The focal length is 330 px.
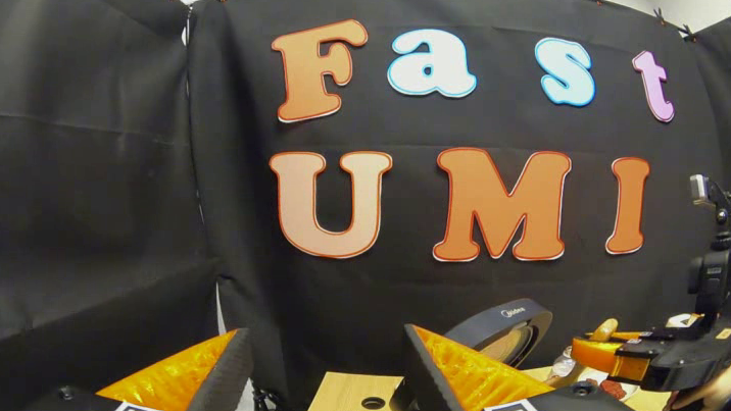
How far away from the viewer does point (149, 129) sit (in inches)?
26.88

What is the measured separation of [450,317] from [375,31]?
89.9 centimetres

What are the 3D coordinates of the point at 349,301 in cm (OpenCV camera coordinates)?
(-3.7, 29.6, 85.1)

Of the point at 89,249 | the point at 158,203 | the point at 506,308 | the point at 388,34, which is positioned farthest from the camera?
the point at 388,34

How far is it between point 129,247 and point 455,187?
2.534ft

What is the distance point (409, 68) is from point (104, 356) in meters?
1.043

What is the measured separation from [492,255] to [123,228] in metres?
0.865

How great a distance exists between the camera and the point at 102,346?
429 mm

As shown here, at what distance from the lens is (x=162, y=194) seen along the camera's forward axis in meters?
0.724

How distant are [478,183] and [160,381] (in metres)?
0.765

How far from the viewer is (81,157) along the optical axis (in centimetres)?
46.0

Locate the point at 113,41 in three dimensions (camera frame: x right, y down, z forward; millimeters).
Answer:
(-605, -465, 526)

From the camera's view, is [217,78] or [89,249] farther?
[217,78]

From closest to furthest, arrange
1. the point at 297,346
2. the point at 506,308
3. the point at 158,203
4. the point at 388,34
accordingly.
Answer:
the point at 506,308
the point at 158,203
the point at 388,34
the point at 297,346

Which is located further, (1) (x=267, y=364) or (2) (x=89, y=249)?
(1) (x=267, y=364)

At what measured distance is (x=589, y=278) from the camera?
722 mm

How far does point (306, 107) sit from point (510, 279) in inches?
29.15

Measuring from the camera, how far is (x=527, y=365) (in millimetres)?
751

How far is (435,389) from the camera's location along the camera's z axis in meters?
0.100

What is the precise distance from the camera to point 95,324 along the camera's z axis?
0.429 m

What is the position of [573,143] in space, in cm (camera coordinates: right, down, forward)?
(55.2, -17.4, 71.8)

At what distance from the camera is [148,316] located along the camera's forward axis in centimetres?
58.5

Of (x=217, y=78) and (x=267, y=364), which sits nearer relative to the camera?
(x=217, y=78)
